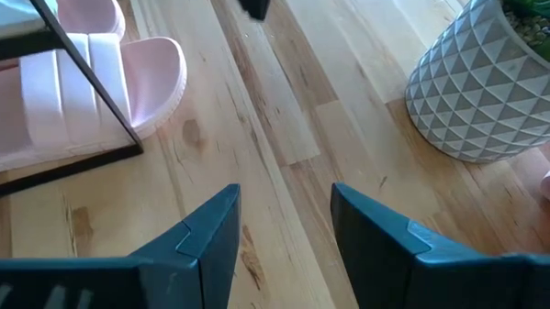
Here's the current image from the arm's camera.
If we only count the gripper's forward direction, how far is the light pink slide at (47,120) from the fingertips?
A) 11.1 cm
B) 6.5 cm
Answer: A)
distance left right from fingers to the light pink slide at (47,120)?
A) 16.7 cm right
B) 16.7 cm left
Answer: B)
